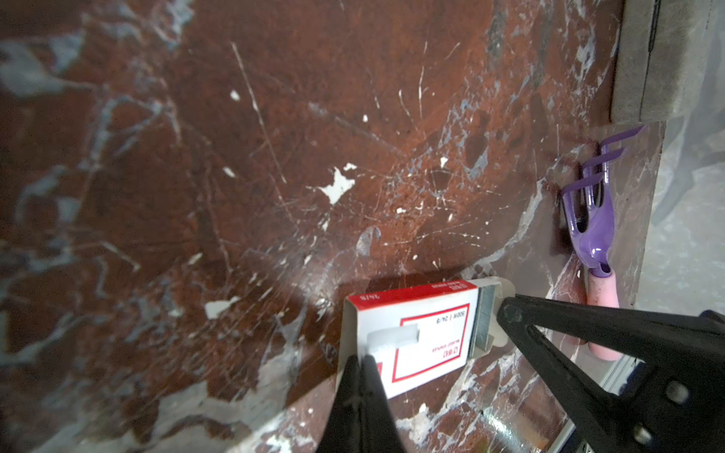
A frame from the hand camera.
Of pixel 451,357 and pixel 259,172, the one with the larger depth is pixel 451,357.
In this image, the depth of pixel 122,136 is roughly 0.057 m.
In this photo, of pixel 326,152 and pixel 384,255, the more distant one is pixel 384,255.
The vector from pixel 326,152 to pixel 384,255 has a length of 0.044 m.
